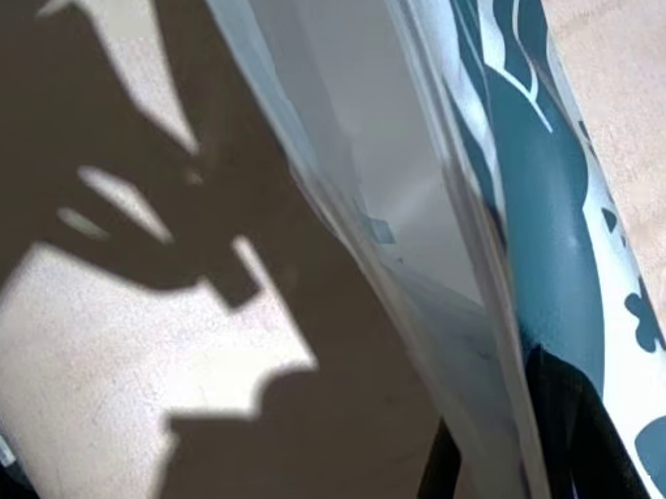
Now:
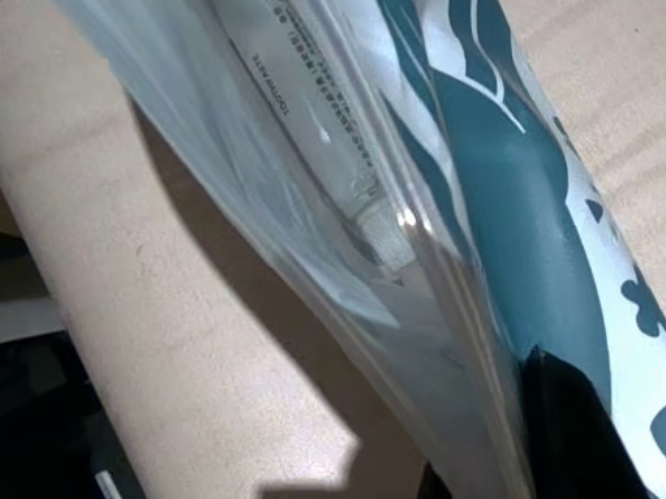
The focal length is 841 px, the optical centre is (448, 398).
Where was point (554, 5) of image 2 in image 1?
out of view
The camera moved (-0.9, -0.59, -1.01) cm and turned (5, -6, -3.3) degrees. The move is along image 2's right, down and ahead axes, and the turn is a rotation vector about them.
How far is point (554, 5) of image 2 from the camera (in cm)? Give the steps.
Same point in image 1: out of view, so can't triangulate
Estimated depth ~ 22.4 cm
